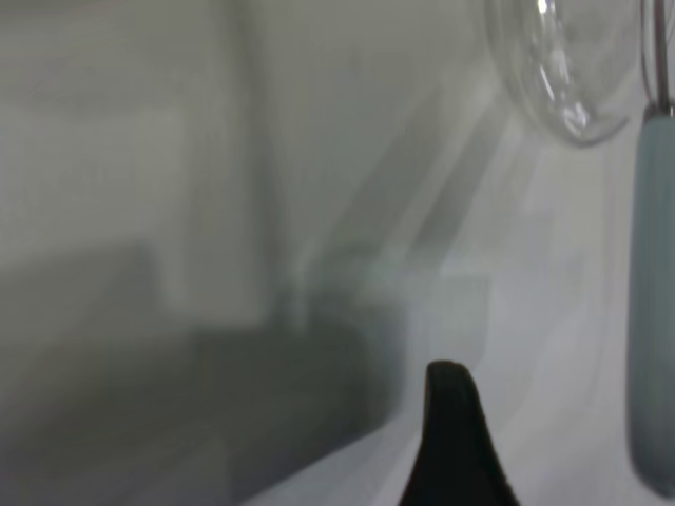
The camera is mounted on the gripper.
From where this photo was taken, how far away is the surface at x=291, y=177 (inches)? The surface at x=291, y=177 sits about 4.4 in away.
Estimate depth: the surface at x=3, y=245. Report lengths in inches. Somewhere near 3.2 in.
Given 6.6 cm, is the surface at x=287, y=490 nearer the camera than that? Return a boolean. false
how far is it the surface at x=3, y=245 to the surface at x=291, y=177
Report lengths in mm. It's about 47 mm.
